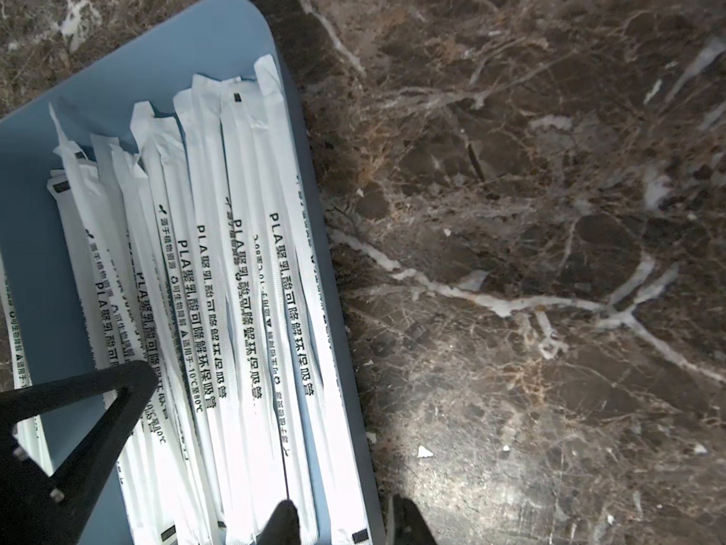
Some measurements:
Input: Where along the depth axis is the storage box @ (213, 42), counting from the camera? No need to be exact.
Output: 164 millimetres.
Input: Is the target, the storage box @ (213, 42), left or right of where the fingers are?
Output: Left.
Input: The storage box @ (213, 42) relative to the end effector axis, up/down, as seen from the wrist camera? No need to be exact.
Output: Up 117 millimetres.
